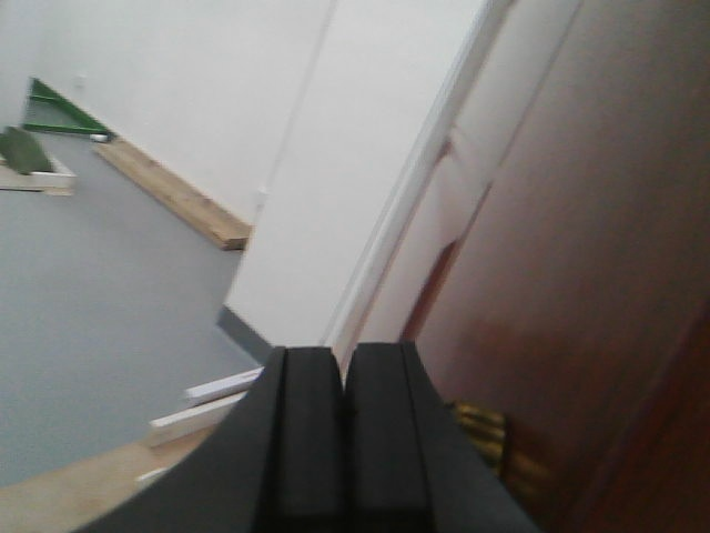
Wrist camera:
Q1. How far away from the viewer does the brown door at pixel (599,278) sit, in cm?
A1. about 18 cm

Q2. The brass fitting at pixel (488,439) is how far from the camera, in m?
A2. about 0.20 m

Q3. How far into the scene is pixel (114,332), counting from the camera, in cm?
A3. about 221 cm

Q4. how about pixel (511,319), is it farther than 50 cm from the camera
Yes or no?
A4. no

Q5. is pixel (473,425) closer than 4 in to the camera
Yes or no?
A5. no

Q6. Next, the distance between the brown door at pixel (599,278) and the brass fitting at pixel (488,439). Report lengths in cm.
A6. about 7 cm

